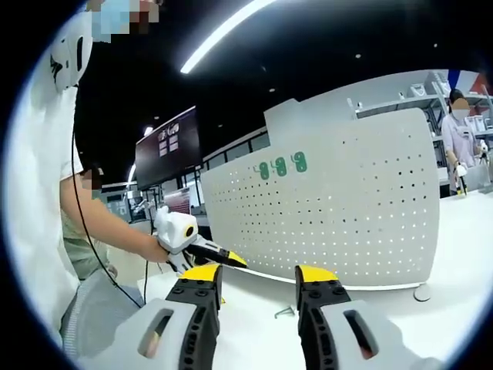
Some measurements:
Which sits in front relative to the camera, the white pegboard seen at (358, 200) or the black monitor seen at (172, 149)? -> The white pegboard
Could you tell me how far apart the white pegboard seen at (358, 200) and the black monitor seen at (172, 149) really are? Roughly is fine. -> 34 in
